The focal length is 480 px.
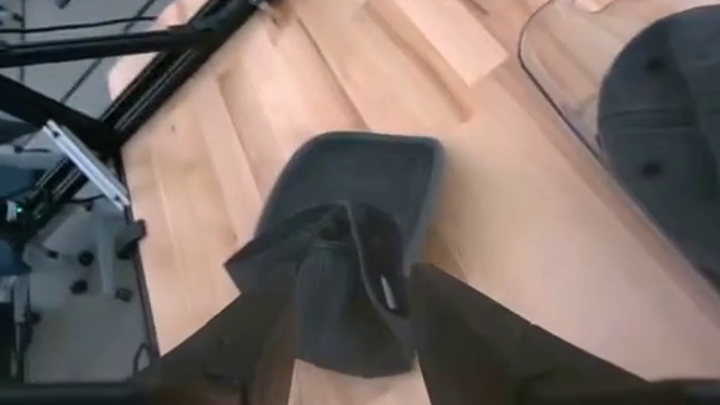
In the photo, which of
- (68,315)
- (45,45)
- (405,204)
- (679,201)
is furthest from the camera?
(68,315)

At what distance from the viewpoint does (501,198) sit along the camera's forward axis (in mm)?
388

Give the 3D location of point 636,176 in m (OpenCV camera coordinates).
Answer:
(0.139, -0.013, 0.256)

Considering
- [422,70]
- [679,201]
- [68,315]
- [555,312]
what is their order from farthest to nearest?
[68,315] > [422,70] > [555,312] > [679,201]

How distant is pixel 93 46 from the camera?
57.0 cm

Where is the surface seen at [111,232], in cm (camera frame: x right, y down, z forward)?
(-112.4, 13.7, 206.1)

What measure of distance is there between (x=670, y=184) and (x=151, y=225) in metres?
0.55

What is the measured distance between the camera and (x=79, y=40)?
563mm

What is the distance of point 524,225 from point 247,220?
0.936ft

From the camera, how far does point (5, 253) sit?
149.5cm

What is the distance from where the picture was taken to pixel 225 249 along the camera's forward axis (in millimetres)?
522

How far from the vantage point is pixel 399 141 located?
1.453ft

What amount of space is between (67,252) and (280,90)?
218.3 centimetres

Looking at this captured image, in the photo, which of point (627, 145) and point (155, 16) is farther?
point (155, 16)

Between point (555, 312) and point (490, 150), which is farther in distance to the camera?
point (490, 150)

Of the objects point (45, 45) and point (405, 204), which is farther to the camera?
point (45, 45)

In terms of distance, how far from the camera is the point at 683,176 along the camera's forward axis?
9.23 inches

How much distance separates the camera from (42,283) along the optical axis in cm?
227.5

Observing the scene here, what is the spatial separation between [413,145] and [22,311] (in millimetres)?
2578

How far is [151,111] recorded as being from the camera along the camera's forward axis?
68.0cm

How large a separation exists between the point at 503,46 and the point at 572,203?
0.15m

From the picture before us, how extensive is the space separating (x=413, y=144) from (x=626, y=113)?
202 mm

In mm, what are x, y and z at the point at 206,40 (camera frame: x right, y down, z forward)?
(-209, -220, 632)
